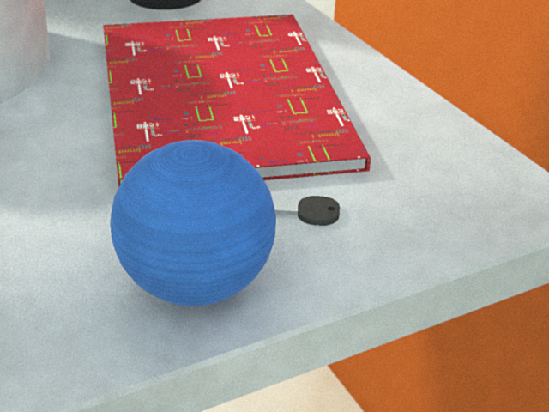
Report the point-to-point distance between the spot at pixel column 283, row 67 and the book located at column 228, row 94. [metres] Roughly 0.053 m.
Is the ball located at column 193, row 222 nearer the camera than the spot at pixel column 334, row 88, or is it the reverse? The ball located at column 193, row 222.
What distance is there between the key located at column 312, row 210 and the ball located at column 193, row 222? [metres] Roughly 0.116 m.
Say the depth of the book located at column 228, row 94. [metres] Roughly 0.552 m.
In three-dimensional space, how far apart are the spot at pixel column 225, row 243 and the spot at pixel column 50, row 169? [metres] Roughly 0.173 m.
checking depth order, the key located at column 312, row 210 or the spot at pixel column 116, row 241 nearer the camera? The spot at pixel column 116, row 241.
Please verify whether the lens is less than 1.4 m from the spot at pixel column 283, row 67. Yes.
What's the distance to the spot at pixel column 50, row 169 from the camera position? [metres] Roughly 0.495 m.
